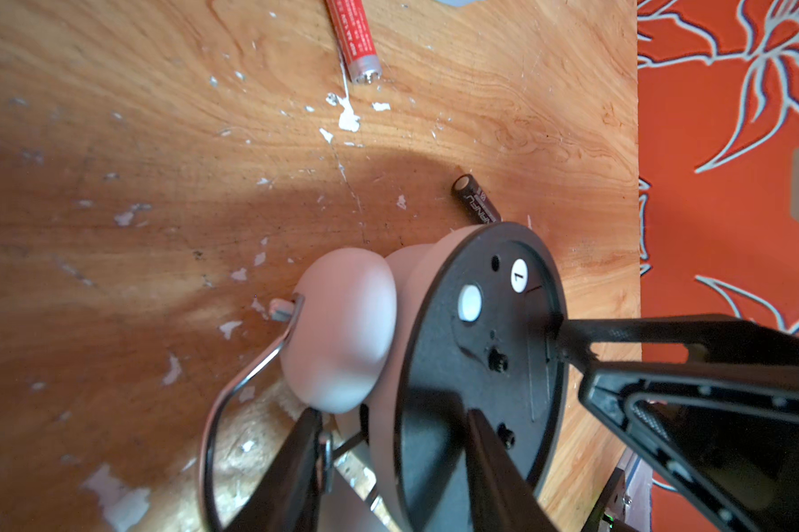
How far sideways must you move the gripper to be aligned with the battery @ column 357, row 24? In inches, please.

left by 0.7 in

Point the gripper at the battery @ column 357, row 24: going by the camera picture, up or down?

up

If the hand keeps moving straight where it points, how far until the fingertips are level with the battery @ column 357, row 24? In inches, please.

3.1 in

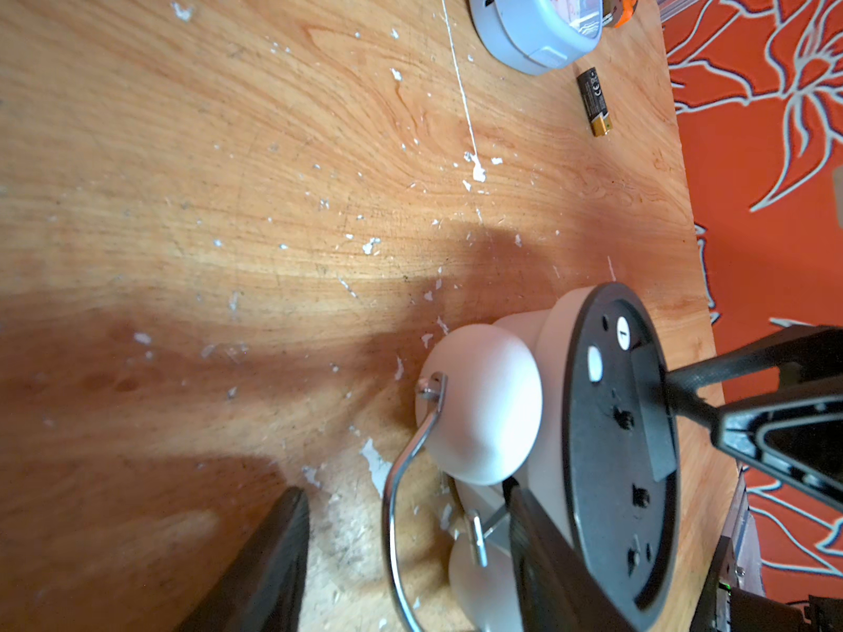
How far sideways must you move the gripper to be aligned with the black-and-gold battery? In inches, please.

right by 5.5 in

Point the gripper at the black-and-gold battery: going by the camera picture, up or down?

up

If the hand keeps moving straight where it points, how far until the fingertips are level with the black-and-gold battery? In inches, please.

10.6 in

